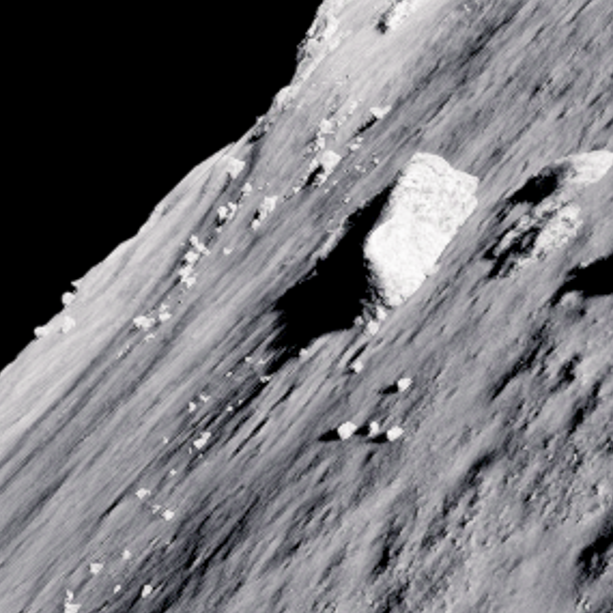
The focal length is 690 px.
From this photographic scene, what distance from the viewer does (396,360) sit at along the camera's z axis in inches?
589

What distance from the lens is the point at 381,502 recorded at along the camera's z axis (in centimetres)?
1088

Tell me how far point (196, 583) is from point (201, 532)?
1998 millimetres

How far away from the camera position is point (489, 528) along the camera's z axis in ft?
28.7

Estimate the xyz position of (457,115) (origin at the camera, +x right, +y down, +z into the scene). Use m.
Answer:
(6.92, -9.20, 34.03)

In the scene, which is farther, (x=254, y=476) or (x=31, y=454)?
(x=31, y=454)

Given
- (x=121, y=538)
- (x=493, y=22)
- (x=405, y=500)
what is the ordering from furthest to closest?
(x=493, y=22), (x=121, y=538), (x=405, y=500)

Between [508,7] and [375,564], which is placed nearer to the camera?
[375,564]

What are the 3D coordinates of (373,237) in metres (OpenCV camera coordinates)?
(1.52, -1.72, 17.39)

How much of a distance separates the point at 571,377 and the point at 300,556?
496 cm

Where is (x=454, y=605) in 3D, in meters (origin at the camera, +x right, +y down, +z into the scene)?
(1.58, 3.33, 8.12)

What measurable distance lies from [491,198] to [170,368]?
75.1ft

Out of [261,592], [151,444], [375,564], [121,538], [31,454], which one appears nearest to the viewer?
[375,564]

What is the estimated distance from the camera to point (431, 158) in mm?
19934

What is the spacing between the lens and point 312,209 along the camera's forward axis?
45.7m

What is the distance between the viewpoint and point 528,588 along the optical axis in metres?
7.62

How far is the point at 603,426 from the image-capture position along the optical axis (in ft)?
28.9

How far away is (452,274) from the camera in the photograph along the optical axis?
1674 cm

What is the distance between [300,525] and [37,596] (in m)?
12.7

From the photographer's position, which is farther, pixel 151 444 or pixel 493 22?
pixel 493 22

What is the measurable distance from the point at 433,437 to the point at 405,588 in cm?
290

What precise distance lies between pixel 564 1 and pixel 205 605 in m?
33.8

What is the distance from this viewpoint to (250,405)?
2049cm
